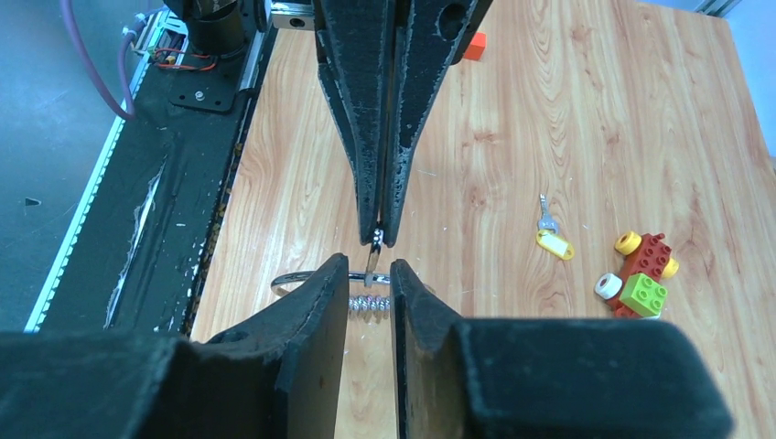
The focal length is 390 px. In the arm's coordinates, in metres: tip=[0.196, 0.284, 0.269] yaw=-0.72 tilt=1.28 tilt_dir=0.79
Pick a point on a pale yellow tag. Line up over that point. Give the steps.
Pale yellow tag: at (553, 240)
Spot straight below the gripper: (331, 336)
Offset right in the image ≈ 0.246 m
Offset up in the image ≈ 0.109 m
Image right, in the arm's axes = (cos(yaw), sin(yaw)) = (cos(-0.72), sin(-0.72)) = (0.752, -0.659)
Image up, in the arm's axes = (-sin(yaw), cos(yaw)) = (0.659, 0.752)
Move = offset right · image right + offset up · image up = 0.246 · (0.752, -0.659) + 0.109 · (0.659, 0.752) = (0.257, -0.080) m
Target = tip + move = (0.196, 0.284) + (0.257, -0.080) = (0.453, 0.204) m
Length of the move = √(0.257² + (-0.080)²) = 0.269 m
Lined up before the move (within 0.02 m)? 0.269 ≥ 0.02, so no
